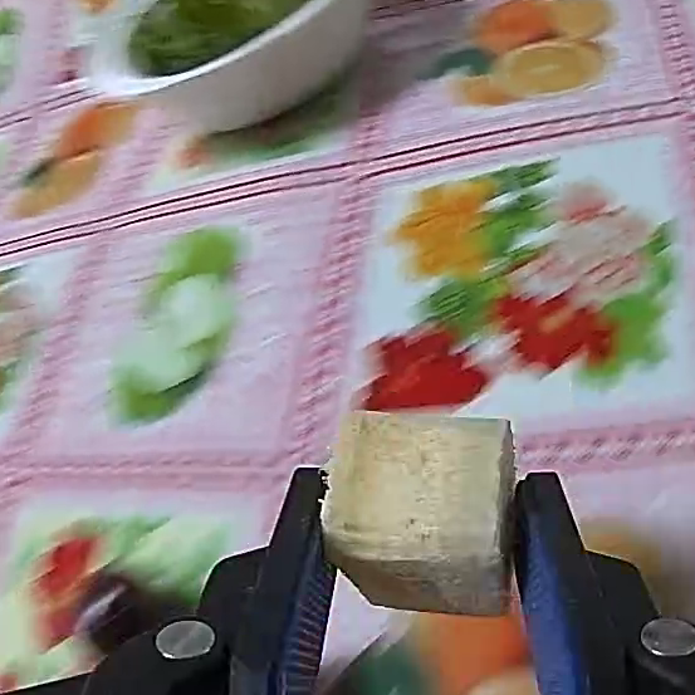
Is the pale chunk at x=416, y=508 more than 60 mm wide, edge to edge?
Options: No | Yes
No

